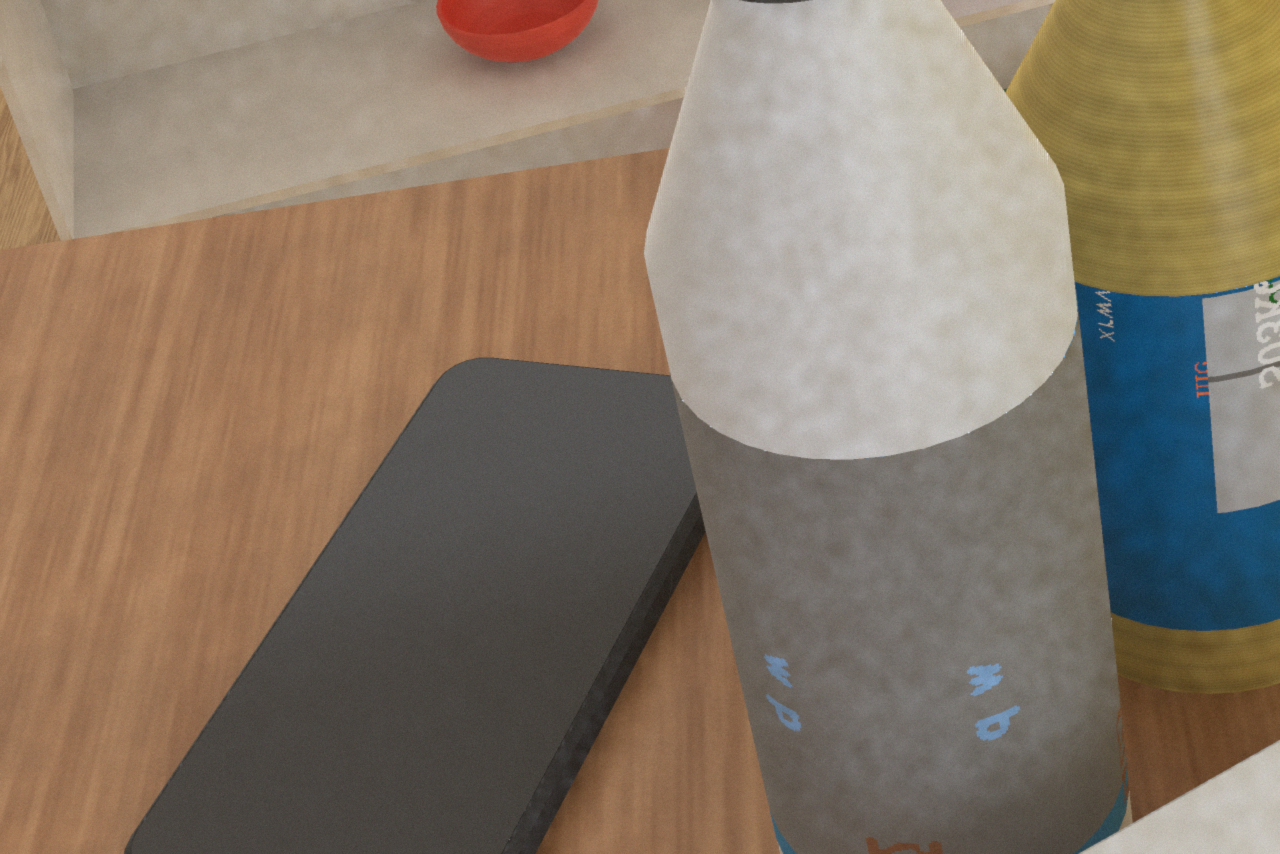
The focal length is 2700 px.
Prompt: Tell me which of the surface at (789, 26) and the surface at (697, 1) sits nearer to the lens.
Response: the surface at (789, 26)

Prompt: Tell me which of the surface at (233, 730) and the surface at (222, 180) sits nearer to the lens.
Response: the surface at (233, 730)

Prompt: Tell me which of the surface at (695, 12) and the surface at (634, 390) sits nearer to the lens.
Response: the surface at (634, 390)

